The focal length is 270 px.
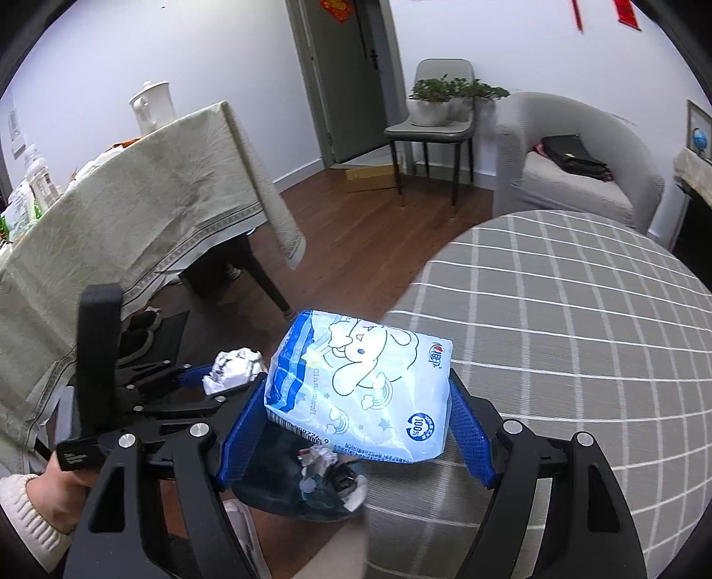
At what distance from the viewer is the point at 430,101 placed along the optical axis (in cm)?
100.3

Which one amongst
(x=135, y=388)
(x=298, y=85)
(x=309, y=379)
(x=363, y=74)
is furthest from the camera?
(x=363, y=74)

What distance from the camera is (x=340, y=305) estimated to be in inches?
38.19

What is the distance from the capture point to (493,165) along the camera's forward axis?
4.384 feet

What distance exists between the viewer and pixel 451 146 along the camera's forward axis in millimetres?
1434

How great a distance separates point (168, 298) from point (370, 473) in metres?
1.519

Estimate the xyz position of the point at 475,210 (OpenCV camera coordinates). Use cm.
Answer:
(63.5, -47.2, 128.5)

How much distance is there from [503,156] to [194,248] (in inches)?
39.49

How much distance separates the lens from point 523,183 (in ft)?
2.603

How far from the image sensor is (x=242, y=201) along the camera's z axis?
0.502 meters

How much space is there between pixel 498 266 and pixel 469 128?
122.6 cm

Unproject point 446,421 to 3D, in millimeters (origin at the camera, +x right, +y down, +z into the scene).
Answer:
(35, 46, 93)

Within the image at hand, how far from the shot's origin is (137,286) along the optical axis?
39.9 centimetres

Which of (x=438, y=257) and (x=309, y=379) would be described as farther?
(x=438, y=257)

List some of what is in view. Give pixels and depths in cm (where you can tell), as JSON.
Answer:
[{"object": "round table", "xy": [578, 320], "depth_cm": 15.9}, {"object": "light blue tissue pack", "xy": [359, 382], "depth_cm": 10.6}, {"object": "beige cloth", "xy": [133, 200], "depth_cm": 34.6}, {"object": "bin", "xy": [275, 486]}, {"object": "paper ball", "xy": [233, 362], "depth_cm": 20.4}]

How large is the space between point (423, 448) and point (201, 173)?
56.0cm

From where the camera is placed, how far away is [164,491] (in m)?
0.534

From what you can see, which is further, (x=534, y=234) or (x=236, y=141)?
(x=236, y=141)
